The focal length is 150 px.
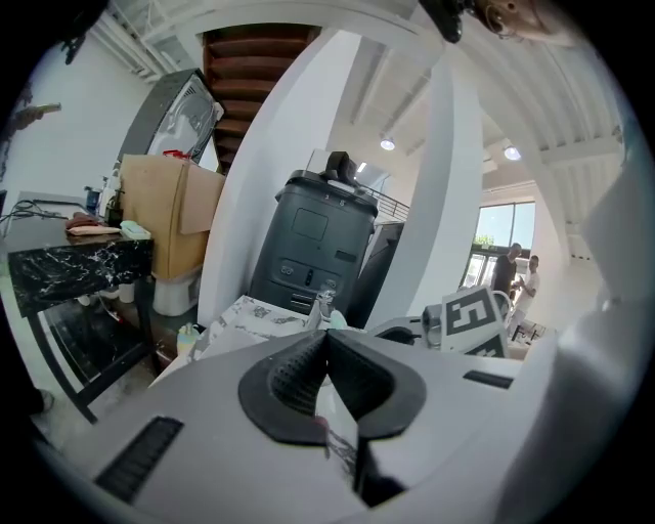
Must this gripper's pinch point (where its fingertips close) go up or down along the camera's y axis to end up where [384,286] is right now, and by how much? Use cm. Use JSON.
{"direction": "down", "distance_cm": 8.4}

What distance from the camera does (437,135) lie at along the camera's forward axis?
20.75 inches

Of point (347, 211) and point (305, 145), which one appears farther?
point (305, 145)

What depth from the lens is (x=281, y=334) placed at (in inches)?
14.98

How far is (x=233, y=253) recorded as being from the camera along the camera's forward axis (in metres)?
0.722

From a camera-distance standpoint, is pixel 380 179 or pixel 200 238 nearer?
pixel 200 238

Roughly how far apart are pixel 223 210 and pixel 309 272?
0.492 metres

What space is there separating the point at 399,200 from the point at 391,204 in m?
0.374

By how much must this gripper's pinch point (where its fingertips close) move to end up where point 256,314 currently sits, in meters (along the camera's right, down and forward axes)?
(-0.208, 0.112, 0.300)

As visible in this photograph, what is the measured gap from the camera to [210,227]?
0.598m

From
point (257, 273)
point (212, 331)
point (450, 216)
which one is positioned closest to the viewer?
point (212, 331)

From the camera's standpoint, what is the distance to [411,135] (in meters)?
4.021

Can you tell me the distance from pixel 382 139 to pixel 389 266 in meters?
5.814

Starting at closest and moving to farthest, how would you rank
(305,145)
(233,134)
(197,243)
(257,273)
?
(197,243), (257,273), (305,145), (233,134)

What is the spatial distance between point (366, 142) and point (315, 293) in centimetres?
590.5

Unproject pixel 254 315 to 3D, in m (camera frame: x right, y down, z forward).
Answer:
(-0.204, 0.167, 0.405)

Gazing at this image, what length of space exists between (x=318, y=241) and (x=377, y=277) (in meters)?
0.526

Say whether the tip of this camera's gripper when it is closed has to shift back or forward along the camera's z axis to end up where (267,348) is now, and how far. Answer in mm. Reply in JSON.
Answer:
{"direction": "back", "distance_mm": 33}

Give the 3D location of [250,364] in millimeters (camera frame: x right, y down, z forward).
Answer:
(-36, 52, 61)

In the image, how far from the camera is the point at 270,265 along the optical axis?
29.01 inches

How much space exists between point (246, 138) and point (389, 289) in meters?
0.957

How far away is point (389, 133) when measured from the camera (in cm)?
425.1

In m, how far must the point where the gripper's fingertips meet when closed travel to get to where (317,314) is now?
0.286

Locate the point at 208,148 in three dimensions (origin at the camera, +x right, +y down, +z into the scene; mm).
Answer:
(-1702, -1584, 1636)

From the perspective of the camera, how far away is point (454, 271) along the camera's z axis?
0.485 m

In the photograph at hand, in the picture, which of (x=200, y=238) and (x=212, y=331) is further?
(x=200, y=238)

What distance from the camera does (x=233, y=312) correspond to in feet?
1.078
